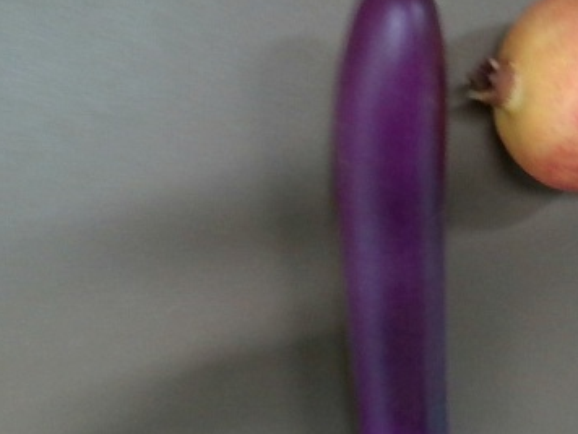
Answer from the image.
**Camera-to-spot at pixel (375, 99) range? [centimeters]**
20.7

**The spot at pixel (99, 319) is how far from the camera? [centimeters]**
24.7

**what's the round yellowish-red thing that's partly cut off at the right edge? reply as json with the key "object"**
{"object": "pomegranate"}

**Say whether the eggplant @ (393, 272) is located less than 50 centimetres from the camera that shot this. Yes or no?**
yes

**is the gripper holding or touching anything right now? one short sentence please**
no gripper is visible in the photo, so nothing can be seen being held or touched.

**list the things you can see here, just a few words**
an eggplant and a pomegranate on a grey surface

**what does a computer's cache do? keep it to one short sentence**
it keeps often-used data close by so it can be fetched faster.

**What's the distance to the spot at pixel (169, 363) from the camera position? [centimeters]**
25.4

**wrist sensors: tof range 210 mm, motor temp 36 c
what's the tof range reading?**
210 mm

